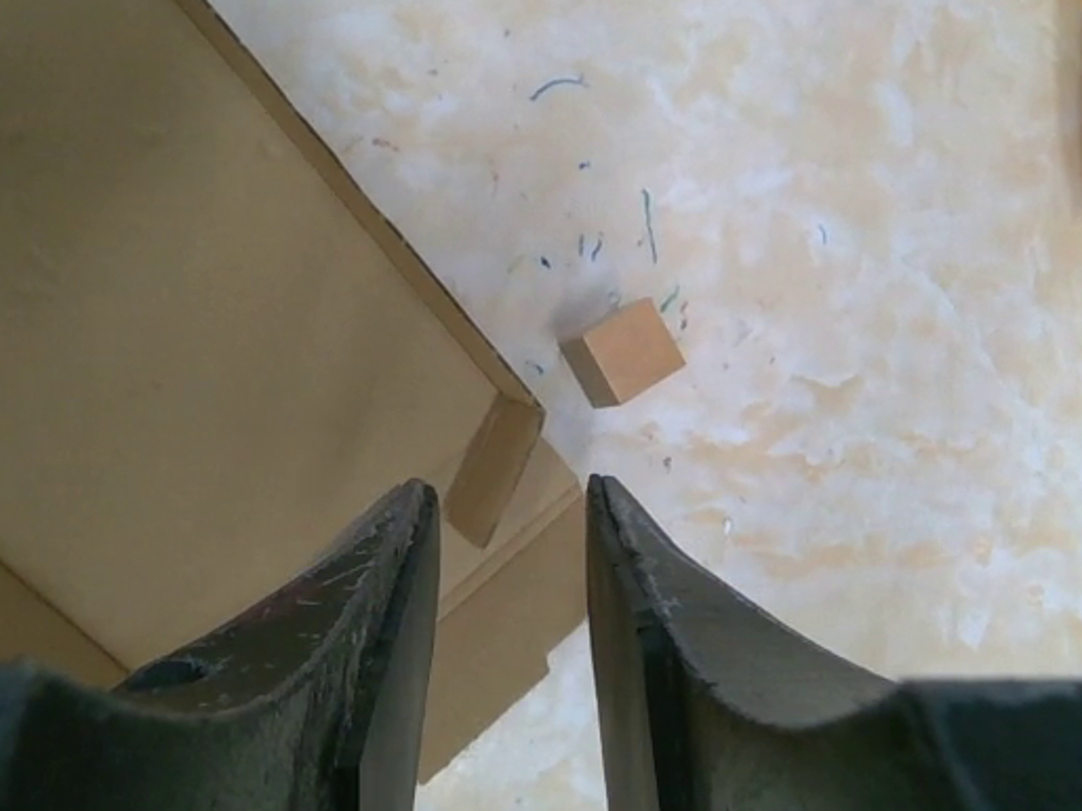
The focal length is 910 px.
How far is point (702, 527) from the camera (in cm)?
30.1
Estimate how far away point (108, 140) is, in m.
0.242
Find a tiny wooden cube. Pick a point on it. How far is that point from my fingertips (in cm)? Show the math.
Where the fingertips would meet: at (513, 496), depth: about 14.9 cm
Tiny wooden cube: at (619, 354), depth: about 27.1 cm
Ahead = object depth - fingertip depth = 27.1 - 14.9 = 12.2 cm
Right of the fingertips: about 2.8 cm
Down from the fingertips: about -2.5 cm
Straight-line distance = sqrt(ahead^2 + right^2 + down^2) = sqrt(12.2^2 + 2.8^2 + (-2.5)^2) = 12.8 cm
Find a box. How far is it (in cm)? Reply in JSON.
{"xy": [62, 348], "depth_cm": 24.0}
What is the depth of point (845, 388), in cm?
32.0
